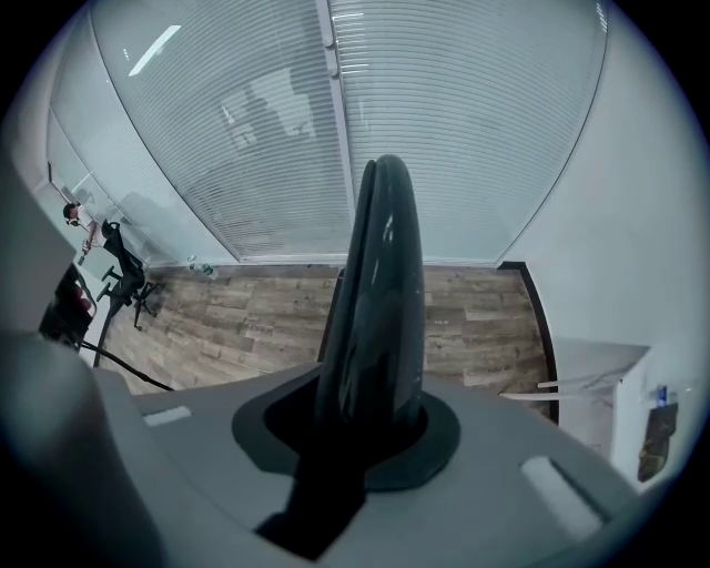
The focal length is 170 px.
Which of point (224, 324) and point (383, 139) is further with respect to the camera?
point (224, 324)

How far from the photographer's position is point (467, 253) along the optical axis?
1.180 m

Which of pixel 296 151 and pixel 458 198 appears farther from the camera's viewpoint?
pixel 458 198

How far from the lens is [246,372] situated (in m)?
1.008

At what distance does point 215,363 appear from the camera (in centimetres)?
106.7

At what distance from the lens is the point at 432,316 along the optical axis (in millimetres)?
1145

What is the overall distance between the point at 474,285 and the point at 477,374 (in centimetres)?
69.8

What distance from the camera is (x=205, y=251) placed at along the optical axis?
1.398m

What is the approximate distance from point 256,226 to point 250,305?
660 mm

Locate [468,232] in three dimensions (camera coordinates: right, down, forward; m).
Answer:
(0.778, -0.335, 0.986)

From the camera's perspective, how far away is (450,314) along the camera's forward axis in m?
1.131

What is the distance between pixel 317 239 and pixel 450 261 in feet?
3.558

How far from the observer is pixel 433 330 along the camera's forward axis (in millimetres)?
1098

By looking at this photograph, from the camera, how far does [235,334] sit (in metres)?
1.172

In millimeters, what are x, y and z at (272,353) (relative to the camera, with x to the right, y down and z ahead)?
(-575, 504, 1050)

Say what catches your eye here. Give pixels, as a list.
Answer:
- backrest [124,257]
- office chair [122,283]

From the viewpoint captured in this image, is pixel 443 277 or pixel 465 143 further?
pixel 443 277

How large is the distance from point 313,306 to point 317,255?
0.434 m
